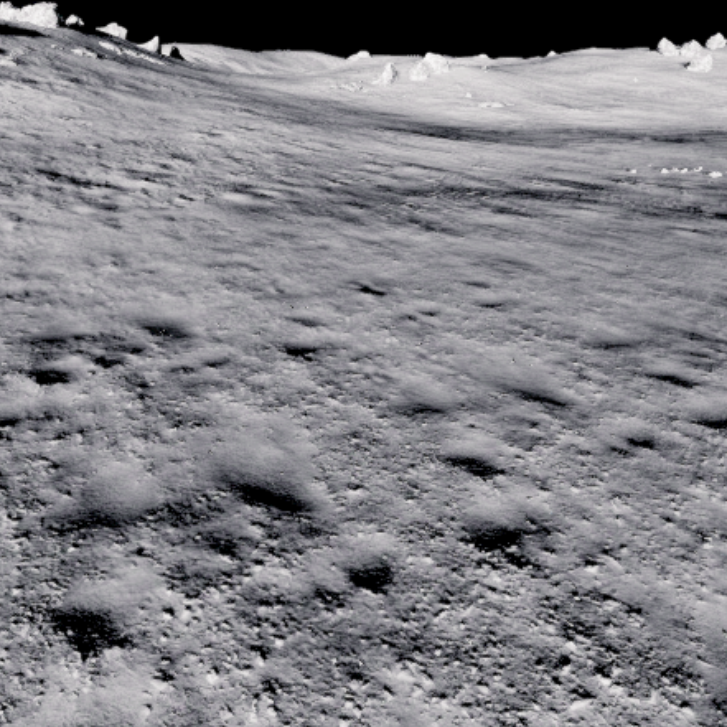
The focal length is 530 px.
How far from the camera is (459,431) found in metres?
6.85

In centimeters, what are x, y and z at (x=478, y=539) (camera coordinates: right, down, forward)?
(110, 169, 539)

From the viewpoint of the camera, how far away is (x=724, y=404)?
790cm

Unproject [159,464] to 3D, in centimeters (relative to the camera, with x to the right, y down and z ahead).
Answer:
(-229, 110, 587)

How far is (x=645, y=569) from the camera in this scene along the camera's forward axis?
208 inches

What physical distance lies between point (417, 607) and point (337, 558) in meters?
0.83

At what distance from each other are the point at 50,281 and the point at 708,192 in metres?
24.2

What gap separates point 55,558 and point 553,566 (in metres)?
4.54

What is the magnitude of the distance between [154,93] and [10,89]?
9.54 m

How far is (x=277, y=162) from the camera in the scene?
21383 mm

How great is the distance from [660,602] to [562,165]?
84.1 ft

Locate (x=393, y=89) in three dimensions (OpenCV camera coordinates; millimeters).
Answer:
(3508, -33064, 61198)

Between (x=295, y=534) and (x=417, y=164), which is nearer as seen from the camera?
(x=295, y=534)

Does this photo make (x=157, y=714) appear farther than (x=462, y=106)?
No

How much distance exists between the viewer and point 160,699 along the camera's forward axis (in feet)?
12.7

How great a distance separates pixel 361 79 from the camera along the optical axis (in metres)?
63.6

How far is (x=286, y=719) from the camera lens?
12.7 ft

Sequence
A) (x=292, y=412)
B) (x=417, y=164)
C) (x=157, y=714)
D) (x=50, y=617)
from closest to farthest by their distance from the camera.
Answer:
1. (x=157, y=714)
2. (x=50, y=617)
3. (x=292, y=412)
4. (x=417, y=164)

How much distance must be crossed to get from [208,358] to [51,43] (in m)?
52.5

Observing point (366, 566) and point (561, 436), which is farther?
point (561, 436)

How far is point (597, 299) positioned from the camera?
11.0 meters

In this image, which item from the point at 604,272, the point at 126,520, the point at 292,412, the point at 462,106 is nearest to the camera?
the point at 126,520

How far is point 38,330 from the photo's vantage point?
8193 mm
